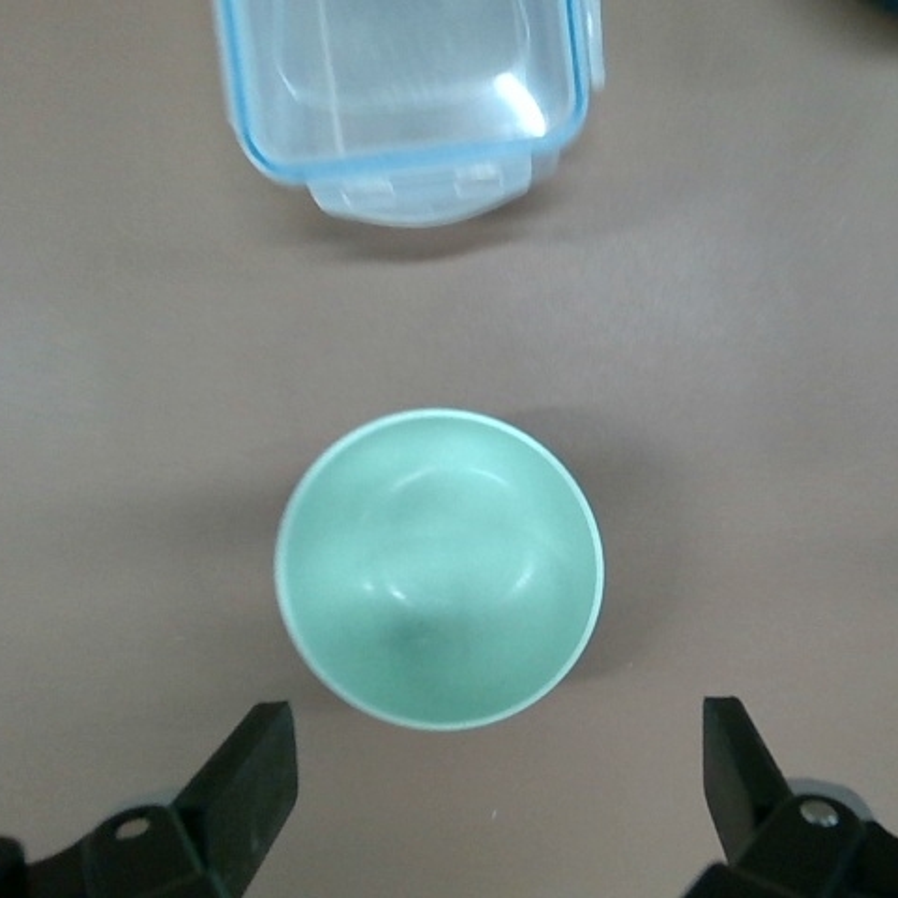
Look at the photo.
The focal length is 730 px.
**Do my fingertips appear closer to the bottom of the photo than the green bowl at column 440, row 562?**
Yes

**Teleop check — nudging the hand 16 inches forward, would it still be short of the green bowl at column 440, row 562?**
No

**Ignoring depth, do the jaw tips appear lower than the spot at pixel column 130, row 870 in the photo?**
No

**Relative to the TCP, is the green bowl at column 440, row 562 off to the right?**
No

